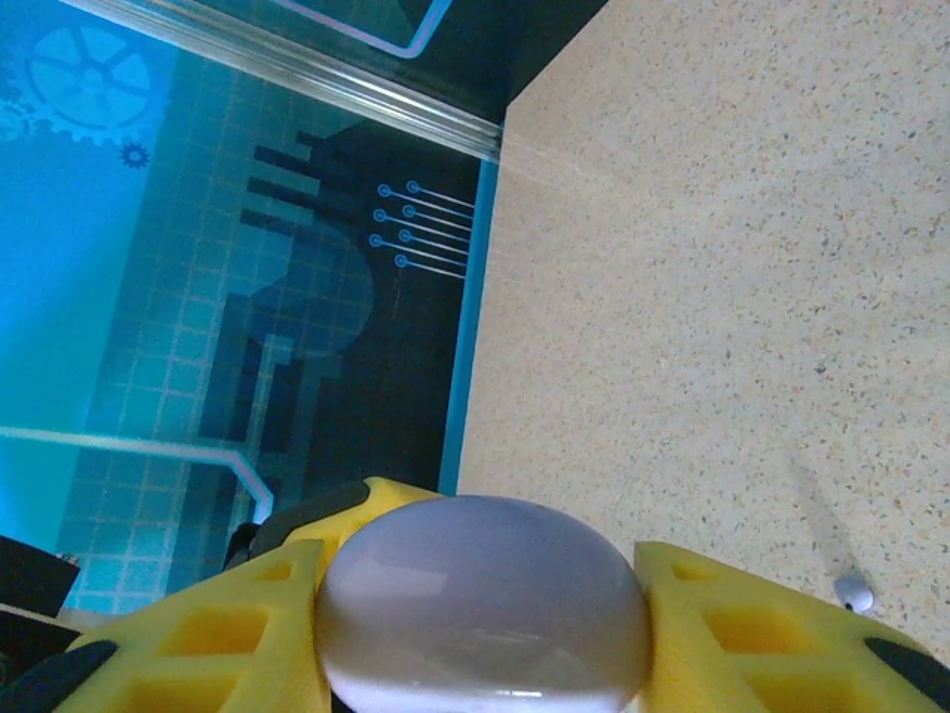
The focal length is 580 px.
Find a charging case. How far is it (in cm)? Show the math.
Position in the image: (483, 609)
Endpoints: (318, 604), (644, 604)
Size in the image = 644 - 318 = 326 px
Real size: about 4.1 cm
Depth = focal length * real size / size in the image = 580 * 4.1 / 326 = 7.3 cm
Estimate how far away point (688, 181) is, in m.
0.438
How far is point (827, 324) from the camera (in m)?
0.314
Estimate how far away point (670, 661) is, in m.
0.062
